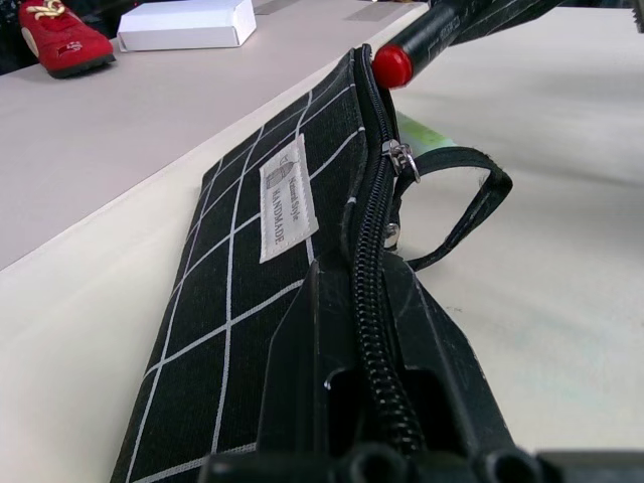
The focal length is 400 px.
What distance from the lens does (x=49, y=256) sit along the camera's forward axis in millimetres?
233

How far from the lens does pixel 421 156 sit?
0.108 meters

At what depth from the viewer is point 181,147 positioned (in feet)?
1.061

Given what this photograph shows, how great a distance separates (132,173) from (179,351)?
0.198 meters

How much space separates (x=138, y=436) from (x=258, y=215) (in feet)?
0.295

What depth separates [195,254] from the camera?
189 mm

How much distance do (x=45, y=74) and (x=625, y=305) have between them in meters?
0.642

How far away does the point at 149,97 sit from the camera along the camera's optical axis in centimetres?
41.8

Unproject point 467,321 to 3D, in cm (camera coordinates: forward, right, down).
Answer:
(17.1, 6.2, 3.5)

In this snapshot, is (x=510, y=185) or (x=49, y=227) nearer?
(x=510, y=185)

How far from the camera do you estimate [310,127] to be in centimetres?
17.5

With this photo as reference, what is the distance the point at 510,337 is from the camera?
0.163 meters

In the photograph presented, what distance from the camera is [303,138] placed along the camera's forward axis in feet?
0.575

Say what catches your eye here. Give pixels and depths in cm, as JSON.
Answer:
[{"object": "grid pouch", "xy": [251, 291], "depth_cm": 13.6}]

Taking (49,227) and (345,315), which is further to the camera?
(49,227)

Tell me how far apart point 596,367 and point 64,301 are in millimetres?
243

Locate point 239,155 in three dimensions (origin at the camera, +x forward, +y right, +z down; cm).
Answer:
(22.7, -4.6, -4.8)
